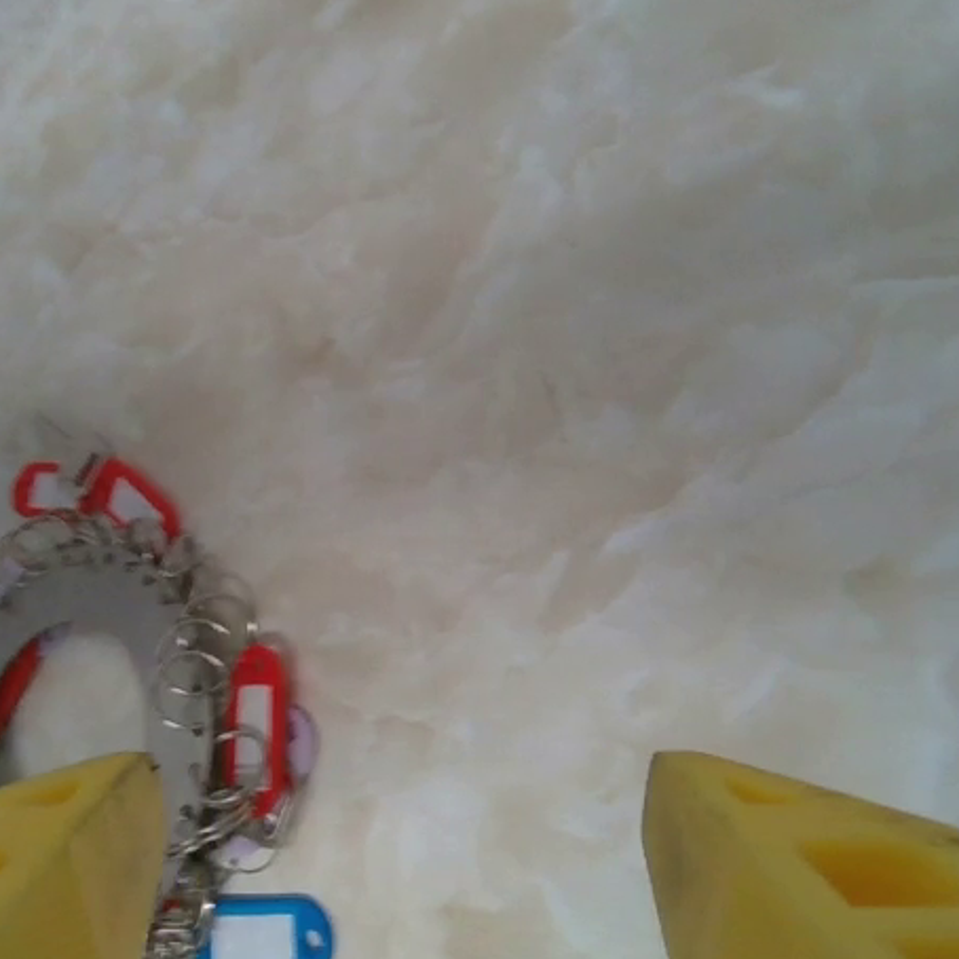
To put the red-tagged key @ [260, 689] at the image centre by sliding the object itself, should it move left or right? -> right
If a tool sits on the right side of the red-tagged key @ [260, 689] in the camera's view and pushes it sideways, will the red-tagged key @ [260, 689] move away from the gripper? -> yes
